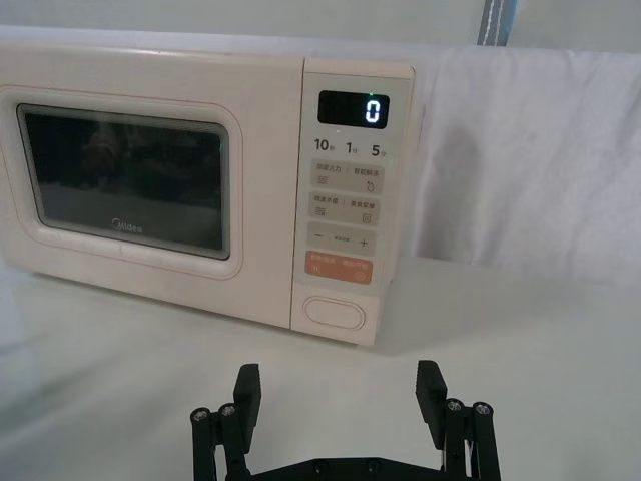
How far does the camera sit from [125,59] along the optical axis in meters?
0.317

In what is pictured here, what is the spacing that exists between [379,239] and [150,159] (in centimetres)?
21.6

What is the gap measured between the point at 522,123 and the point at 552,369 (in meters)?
0.368

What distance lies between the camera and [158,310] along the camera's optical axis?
41.3 centimetres

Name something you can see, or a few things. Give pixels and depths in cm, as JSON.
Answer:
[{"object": "wide pill-shaped cream button", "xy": [335, 312], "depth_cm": 35.7}, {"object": "orange rectangular key", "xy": [339, 268], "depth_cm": 34.0}]

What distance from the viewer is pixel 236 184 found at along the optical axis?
0.340m

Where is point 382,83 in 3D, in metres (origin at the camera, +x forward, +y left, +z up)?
(0.278, -0.044, 0.113)

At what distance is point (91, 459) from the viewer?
25.5cm

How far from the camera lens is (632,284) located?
610 millimetres

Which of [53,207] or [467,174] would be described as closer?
[53,207]

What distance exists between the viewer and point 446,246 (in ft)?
2.170

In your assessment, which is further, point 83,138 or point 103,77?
point 83,138

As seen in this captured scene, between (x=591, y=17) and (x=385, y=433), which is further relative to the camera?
(x=591, y=17)

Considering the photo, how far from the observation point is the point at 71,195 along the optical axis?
39.2cm

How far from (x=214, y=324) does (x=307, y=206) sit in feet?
0.537

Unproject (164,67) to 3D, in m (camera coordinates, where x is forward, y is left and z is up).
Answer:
(0.314, 0.124, 0.140)

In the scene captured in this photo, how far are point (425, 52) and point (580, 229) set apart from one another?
1.179 ft

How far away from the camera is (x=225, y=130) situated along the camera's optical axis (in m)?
0.324
